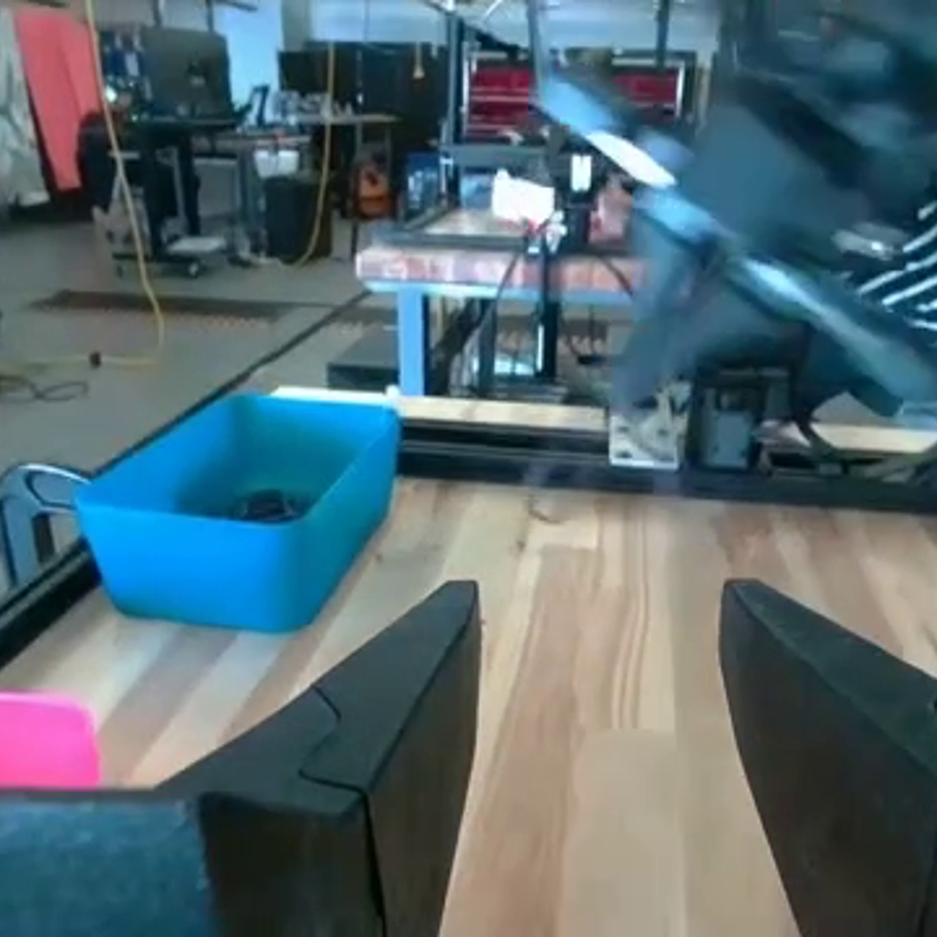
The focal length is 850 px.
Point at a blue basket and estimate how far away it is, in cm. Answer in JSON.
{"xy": [201, 568], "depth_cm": 41.8}
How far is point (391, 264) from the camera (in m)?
1.643
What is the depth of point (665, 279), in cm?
31.6
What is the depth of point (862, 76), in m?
0.270
